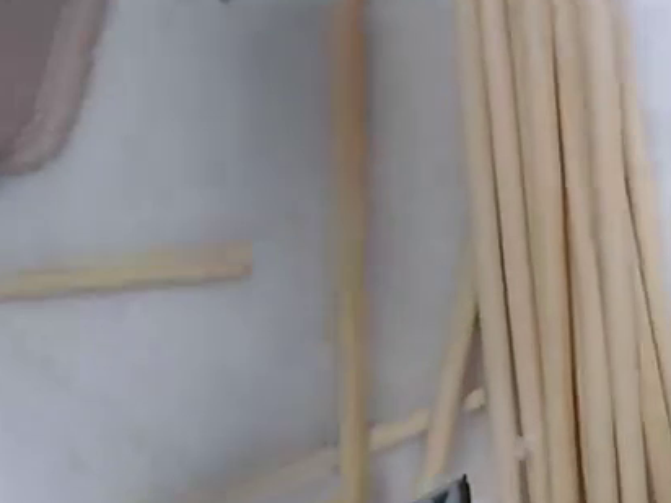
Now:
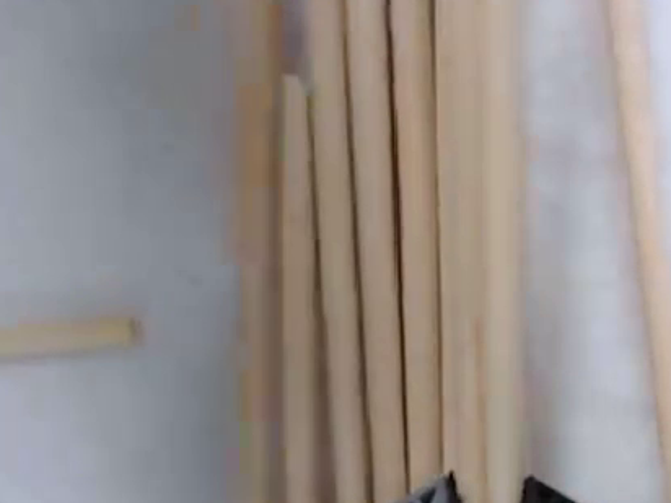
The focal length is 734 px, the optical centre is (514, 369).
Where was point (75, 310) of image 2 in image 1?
[197, 249]
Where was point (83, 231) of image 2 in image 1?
[211, 185]
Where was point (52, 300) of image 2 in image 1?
[179, 240]
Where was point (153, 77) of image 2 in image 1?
[280, 62]
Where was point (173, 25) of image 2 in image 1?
[300, 22]
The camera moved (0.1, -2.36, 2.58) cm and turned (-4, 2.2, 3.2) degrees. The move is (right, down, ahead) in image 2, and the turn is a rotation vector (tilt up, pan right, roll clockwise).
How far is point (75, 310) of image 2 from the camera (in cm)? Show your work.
Match in image 1: (197, 249)
Lens distortion: small
Without the rotation = (197, 249) rotated by (4, -2.2, -3.2) degrees = (151, 212)
Parallax in y = 212 - 310 = -98 px
Pixels from centre = 212 - 369 = -157 px
Depth = (focal length · move down - pixels from centre · move ahead) / parallax = (734 · (-2.36) - (-157) · 2.58) / (-98) = (-1732.24 - (-405.06)) / (-98) = -1327.18 / (-98) = 13.5 cm
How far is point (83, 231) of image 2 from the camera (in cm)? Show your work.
Match in image 1: (211, 185)
Lens distortion: small
Without the rotation = (211, 185) rotated by (4, -2.2, -3.2) degrees = (159, 145)
Parallax in y = 145 - 231 = -86 px
Pixels from centre = 145 - 369 = -224 px
Depth = (focal length · move down - pixels from centre · move ahead) / parallax = (734 · (-2.36) - (-224) · 2.58) / (-86) = (-1732.24 - (-577.92)) / (-86) = -1154.32 / (-86) = 13.4 cm
